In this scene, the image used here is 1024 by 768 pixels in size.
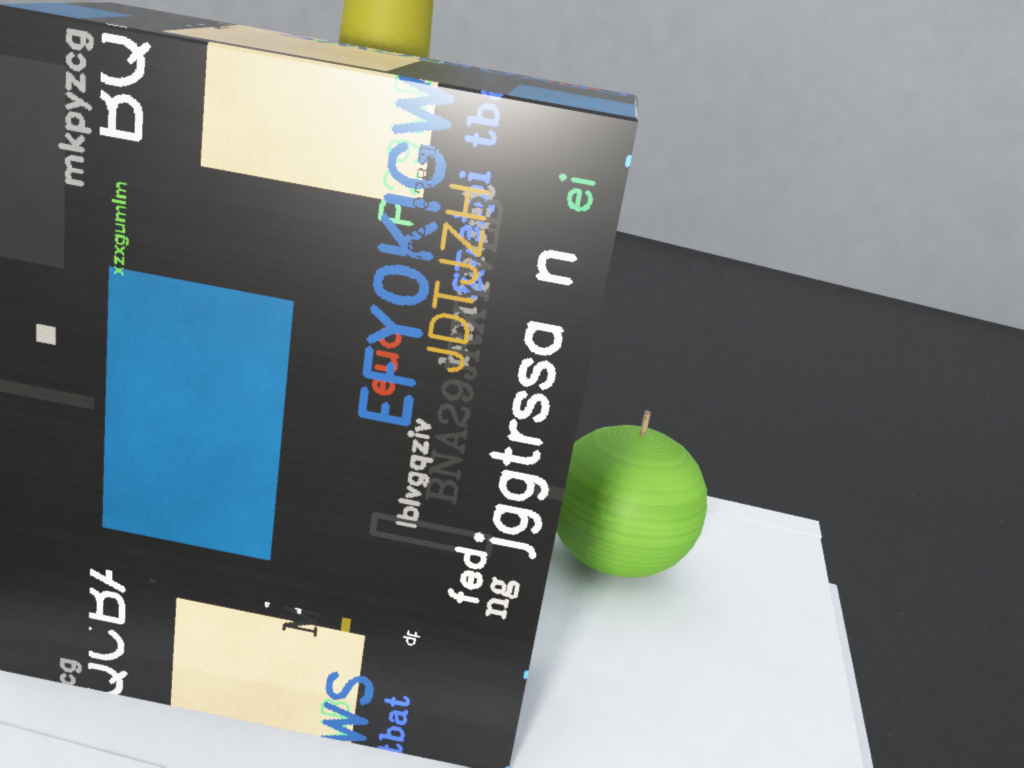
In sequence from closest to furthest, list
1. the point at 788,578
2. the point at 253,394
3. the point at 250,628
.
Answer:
the point at 253,394, the point at 250,628, the point at 788,578

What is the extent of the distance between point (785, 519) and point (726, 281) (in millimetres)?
3047

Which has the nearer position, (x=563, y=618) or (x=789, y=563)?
(x=563, y=618)

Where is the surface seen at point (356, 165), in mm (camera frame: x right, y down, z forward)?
(-38, -53, 258)

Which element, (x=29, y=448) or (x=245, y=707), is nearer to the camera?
(x=29, y=448)

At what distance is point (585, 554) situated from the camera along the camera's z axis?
417mm

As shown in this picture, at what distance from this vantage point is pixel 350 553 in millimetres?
295

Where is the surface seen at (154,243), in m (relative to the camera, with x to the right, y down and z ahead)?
(-0.091, -0.036, 0.270)

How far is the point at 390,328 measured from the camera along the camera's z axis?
0.889ft

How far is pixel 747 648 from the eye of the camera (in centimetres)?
40.0

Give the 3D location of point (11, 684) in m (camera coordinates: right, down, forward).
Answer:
(-0.150, 0.090, 0.318)

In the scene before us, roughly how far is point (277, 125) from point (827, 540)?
1.722m

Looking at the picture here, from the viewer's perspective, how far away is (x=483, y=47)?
393.1 cm

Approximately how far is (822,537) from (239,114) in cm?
172.9

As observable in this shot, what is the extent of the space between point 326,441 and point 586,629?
15.5 cm

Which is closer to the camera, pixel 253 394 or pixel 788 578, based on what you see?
pixel 253 394

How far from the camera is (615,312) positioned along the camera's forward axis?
115.36 inches

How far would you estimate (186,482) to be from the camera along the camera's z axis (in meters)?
0.293

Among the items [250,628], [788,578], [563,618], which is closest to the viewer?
[250,628]

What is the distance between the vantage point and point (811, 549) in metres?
0.485

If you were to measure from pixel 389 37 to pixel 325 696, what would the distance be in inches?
8.15

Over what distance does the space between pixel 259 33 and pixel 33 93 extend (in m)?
0.064

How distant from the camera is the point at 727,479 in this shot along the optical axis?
2006mm
